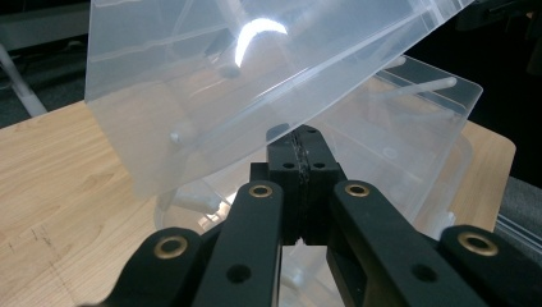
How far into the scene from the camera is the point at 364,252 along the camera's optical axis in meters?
0.061

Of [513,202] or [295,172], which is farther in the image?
[513,202]

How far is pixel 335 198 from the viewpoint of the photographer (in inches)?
2.99

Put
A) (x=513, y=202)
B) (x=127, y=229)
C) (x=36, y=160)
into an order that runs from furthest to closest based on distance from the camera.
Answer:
(x=513, y=202) → (x=36, y=160) → (x=127, y=229)

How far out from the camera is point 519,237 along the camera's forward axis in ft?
3.792

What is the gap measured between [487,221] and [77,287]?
49.2 centimetres

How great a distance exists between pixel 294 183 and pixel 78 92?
182.5 centimetres

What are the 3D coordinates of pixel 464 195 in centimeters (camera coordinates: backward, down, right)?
(-40.3, 6.1, 28.3)

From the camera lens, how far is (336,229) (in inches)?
3.13

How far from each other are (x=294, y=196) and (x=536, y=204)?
1.752 metres

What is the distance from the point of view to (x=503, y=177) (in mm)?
438

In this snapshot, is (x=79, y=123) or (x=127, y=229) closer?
(x=127, y=229)

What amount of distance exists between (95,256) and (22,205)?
0.118m

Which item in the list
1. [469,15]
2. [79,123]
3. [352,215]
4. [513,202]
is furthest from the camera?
[513,202]

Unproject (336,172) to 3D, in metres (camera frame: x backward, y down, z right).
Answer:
(-0.085, 0.006, 0.020)

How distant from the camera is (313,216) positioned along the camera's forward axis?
8.7 cm

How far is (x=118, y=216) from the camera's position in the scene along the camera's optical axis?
0.320 m

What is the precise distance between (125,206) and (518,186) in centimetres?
177.0

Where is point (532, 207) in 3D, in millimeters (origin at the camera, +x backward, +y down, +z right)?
(-1280, 252, 1214)

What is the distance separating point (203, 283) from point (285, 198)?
0.041 meters

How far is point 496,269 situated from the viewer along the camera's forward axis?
51mm

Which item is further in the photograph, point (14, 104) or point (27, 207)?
point (14, 104)

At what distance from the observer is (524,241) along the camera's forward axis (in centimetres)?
114.4
